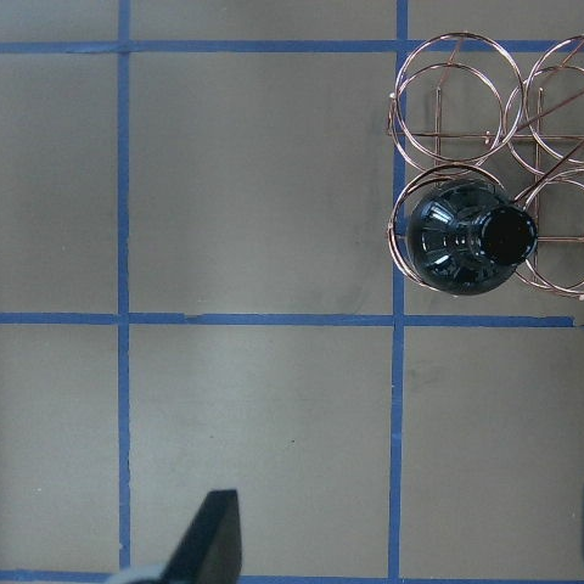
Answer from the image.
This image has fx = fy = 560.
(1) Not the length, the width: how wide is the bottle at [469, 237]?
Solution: 6.9 centimetres.
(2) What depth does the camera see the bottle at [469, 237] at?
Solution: 25.7 centimetres.
